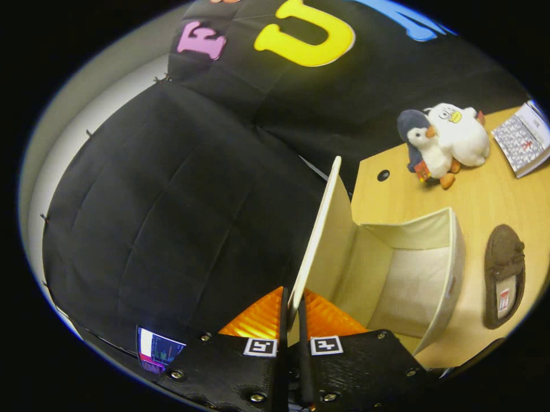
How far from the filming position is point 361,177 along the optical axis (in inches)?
28.38

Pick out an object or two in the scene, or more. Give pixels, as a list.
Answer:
- brown shoe [504,274]
- lid [322,228]
- booklet [525,139]
- storage box [454,274]
- desk [494,195]

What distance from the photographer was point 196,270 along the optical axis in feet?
2.345

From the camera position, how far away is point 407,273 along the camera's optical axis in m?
0.317

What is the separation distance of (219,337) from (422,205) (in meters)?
0.533

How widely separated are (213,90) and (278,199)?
75.2 centimetres

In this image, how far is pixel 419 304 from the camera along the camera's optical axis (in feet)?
0.788

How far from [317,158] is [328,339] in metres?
1.020

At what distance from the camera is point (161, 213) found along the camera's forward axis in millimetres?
687

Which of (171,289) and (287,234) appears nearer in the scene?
(171,289)

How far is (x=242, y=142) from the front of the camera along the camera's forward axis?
2.913 ft

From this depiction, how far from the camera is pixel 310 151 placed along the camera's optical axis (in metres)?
0.961

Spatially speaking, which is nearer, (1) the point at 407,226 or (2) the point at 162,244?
(1) the point at 407,226

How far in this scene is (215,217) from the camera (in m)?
0.793

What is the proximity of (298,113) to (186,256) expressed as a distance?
84.8cm

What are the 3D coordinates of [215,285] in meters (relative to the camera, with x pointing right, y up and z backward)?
(-0.272, -0.401, -0.738)

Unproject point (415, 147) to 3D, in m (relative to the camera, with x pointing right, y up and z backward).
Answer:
(0.331, 0.168, -0.341)

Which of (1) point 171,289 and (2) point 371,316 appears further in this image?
(1) point 171,289
